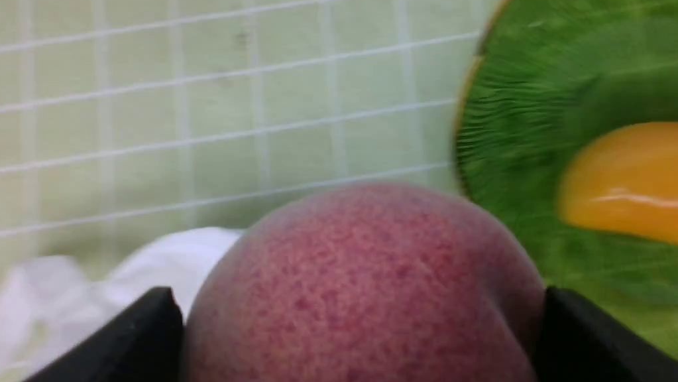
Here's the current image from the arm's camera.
Tell me the distance from the viewpoint to the surface at <439, 95>. -> 0.365 m.
The surface at <174, 249> closer than the peach at <358, 296>? True or false? -> False.
What's the z-distance of the surface at <69, 156> from the camera? -> 0.380 m.
Please determine how far apart the plate at <517, 110> and the surface at <439, 95> are. -> 0.047 m.
Find the distance between the peach at <358, 296> and the surface at <563, 279>. -> 0.281 m.
Next, the distance between the surface at <74, 285> and the surface at <174, 249>. -> 0.091 m.
distance camera the surface at <196, 203> -> 0.368 m.
